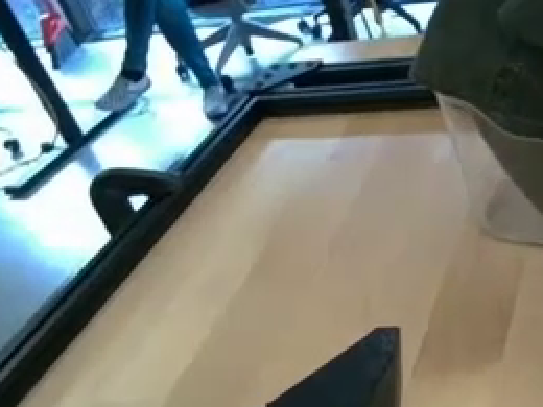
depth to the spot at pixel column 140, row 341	0.47 meters
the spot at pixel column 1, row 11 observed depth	2.96 meters
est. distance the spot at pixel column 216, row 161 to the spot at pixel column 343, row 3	1.71 meters
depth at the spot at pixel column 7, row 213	2.86 meters
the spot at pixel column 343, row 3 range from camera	2.20 meters
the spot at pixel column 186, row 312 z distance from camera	0.47 meters
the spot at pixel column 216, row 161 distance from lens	0.63 meters
